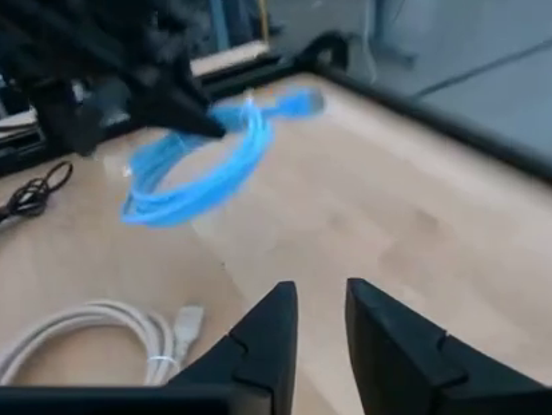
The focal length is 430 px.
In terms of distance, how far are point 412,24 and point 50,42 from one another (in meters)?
3.64

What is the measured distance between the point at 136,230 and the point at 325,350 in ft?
0.74

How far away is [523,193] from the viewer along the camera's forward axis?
409 mm

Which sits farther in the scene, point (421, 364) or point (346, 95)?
point (346, 95)

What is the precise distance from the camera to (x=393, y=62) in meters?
2.94

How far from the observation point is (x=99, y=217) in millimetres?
443

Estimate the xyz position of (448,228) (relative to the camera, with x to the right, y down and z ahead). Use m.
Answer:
(0.154, 0.019, 0.383)

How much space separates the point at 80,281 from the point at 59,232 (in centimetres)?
8.4

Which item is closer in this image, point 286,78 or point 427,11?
point 286,78

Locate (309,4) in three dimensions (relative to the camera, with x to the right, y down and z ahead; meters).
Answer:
(0.309, -1.869, 4.042)

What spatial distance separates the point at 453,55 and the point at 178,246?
3045 mm

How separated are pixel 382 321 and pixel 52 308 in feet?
1.14

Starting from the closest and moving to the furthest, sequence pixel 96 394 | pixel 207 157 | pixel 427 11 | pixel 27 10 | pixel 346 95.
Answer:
pixel 96 394 < pixel 27 10 < pixel 207 157 < pixel 346 95 < pixel 427 11

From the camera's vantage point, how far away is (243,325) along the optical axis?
0.08 m

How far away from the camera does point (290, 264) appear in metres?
0.37

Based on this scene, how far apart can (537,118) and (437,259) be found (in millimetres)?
2286

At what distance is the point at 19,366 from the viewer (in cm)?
30.4

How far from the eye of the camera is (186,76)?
1.167 ft

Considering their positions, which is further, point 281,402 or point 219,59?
point 219,59

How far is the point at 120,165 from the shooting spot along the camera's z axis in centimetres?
52.2

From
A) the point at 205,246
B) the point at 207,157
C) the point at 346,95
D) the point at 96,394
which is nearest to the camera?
the point at 96,394

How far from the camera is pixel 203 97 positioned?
14.40 inches

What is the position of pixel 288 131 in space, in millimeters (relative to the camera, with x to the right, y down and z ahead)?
(15, -95, 548)
